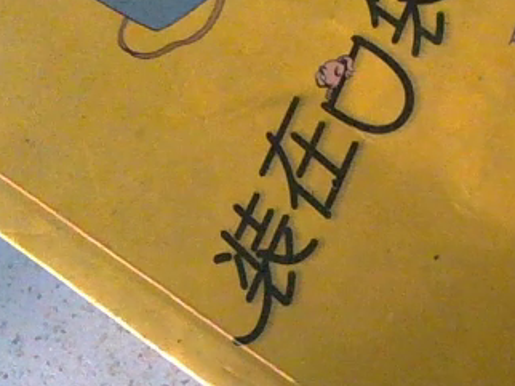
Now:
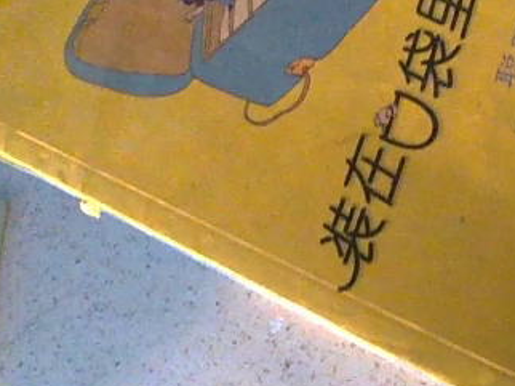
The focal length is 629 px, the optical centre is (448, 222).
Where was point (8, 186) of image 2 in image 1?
out of view
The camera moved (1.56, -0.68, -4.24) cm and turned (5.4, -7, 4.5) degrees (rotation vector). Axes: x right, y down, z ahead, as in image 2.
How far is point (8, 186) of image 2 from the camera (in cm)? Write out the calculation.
Match in image 1: out of view, so can't triangulate
Estimated depth ≈ 42.3 cm
